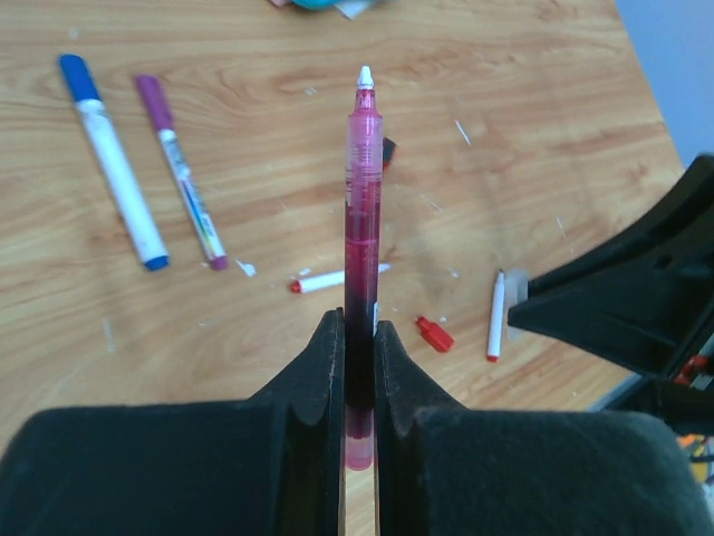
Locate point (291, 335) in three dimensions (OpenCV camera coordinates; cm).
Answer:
(-5.1, 4.5, 30.8)

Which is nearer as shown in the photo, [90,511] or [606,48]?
[90,511]

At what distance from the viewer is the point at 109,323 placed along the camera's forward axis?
10.24 inches

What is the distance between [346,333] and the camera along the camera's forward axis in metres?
0.124

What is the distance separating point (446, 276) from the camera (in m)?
0.378

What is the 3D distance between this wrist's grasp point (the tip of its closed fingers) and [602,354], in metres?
0.156

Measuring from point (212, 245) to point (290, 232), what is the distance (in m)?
0.059

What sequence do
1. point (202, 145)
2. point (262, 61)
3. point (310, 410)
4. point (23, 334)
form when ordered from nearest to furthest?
point (310, 410)
point (23, 334)
point (202, 145)
point (262, 61)

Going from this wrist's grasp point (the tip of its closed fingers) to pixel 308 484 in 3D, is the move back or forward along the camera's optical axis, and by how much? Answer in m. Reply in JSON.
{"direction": "back", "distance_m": 0.100}

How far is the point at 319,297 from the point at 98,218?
0.152 metres

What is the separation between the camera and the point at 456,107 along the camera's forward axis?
428 mm

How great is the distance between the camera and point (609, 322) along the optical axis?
0.745ft

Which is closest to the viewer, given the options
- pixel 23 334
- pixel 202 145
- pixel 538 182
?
pixel 23 334

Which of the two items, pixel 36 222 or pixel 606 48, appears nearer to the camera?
pixel 36 222

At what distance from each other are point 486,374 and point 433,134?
22.3 cm

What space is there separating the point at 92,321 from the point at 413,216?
0.249 metres

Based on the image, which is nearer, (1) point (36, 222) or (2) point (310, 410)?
(2) point (310, 410)

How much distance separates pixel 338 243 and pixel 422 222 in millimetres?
84

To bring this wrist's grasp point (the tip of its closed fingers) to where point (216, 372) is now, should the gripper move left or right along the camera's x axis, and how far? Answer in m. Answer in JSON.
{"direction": "left", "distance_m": 0.094}

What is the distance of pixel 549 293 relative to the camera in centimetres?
23.4

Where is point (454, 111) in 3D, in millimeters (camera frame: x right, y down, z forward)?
(89, -158, 426)

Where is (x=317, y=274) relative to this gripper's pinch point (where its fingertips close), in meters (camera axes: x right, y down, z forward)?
(-0.034, -0.017, 0.176)

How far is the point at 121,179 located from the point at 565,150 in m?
0.447

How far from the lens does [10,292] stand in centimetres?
24.2

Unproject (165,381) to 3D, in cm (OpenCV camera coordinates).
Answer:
(-12.2, 6.7, 26.7)

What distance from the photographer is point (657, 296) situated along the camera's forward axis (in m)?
0.210

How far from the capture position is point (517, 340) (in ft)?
1.310
